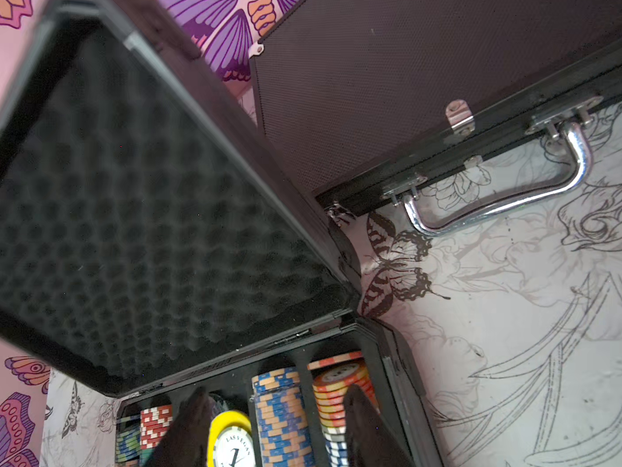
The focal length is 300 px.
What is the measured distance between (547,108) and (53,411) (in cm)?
83.2

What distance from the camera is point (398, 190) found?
0.236 metres

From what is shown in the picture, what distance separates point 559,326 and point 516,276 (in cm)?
3.2

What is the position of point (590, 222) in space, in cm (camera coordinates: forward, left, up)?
(19.7, -16.2, 0.6)

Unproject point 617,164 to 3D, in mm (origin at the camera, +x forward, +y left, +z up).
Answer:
(198, -177, 38)

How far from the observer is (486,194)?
22.9cm

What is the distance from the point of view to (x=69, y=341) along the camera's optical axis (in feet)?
0.914

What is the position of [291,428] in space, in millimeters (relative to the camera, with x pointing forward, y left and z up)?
(197, 14, -120)

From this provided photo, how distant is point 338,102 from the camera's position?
0.794 ft

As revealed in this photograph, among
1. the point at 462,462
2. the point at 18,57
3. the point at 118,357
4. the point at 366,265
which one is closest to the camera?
the point at 462,462

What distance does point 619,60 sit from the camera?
170mm

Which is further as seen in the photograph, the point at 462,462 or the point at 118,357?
the point at 118,357

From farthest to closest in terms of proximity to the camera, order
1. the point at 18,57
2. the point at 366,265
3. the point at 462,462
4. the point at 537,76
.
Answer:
1. the point at 18,57
2. the point at 366,265
3. the point at 462,462
4. the point at 537,76

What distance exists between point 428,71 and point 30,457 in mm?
933

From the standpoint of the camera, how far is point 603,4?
0.165 metres

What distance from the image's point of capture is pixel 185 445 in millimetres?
67

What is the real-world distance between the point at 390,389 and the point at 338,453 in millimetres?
45

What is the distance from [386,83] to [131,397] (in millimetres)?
383

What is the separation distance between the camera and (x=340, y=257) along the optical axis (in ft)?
0.589

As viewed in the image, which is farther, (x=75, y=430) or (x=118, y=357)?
(x=75, y=430)

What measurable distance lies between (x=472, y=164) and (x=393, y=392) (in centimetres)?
15.8

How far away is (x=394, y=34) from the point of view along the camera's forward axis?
0.228 meters

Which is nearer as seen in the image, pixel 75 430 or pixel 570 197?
pixel 570 197
